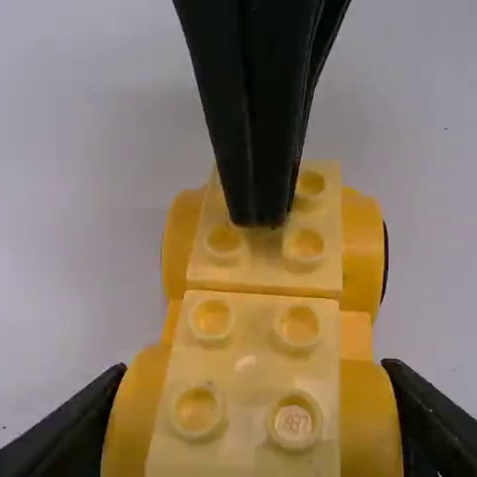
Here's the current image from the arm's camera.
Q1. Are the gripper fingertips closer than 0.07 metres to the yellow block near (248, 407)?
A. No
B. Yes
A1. B

